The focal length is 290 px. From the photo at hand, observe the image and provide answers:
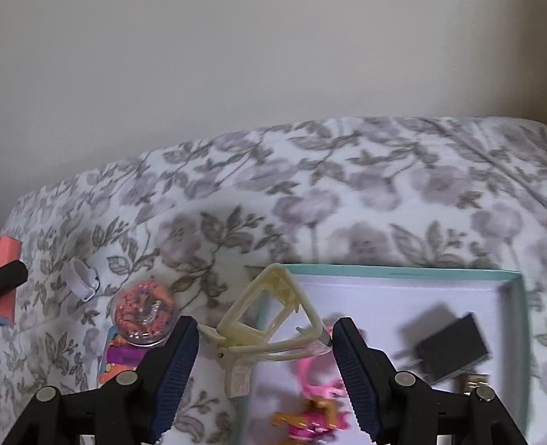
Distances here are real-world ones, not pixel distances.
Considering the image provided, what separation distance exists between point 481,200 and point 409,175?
0.09 metres

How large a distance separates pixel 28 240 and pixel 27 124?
0.27m

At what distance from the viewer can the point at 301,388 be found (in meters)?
0.20

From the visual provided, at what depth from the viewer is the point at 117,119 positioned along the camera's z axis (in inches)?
17.52

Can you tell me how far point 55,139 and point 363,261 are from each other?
642mm

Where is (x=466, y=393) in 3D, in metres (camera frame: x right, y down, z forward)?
(0.146, 0.123, 0.153)

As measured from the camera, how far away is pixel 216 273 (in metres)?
0.29

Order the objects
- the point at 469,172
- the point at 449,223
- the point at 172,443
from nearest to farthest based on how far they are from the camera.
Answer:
1. the point at 172,443
2. the point at 449,223
3. the point at 469,172

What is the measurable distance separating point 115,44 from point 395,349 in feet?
1.70

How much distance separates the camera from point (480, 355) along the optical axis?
155 millimetres

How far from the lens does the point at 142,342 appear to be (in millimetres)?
239

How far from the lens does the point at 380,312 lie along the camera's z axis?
0.23 metres

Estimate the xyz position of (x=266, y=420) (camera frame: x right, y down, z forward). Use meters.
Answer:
(-0.004, 0.160, 0.196)

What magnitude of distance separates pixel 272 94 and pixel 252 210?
0.18 m

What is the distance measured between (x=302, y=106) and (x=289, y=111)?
20mm

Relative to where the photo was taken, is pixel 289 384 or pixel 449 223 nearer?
pixel 289 384

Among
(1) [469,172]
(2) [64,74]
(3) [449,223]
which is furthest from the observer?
(2) [64,74]

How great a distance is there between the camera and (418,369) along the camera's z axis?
0.619 ft

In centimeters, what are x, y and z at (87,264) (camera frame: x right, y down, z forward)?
(-26.9, 5.6, 35.5)

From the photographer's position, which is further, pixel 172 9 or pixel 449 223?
pixel 172 9

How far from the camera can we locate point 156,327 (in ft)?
0.80

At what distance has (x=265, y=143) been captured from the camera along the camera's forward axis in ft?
1.28

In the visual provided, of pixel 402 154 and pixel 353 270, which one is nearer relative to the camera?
pixel 353 270
